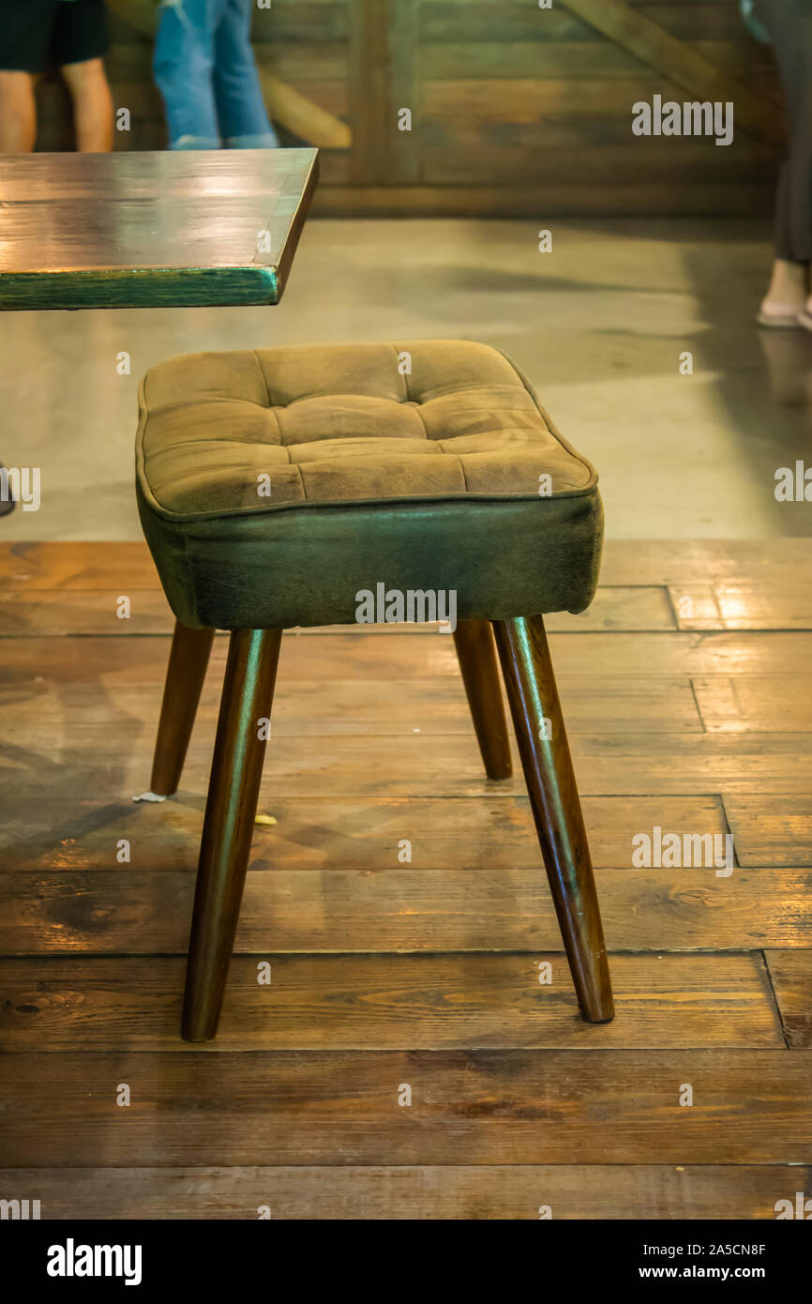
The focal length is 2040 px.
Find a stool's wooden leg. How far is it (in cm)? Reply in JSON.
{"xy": [230, 822], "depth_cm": 170.4}
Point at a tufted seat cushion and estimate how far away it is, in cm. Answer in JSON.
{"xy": [360, 485], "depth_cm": 162.7}
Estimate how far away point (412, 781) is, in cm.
209.2
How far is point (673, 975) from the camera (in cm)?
181.9
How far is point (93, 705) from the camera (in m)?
2.253
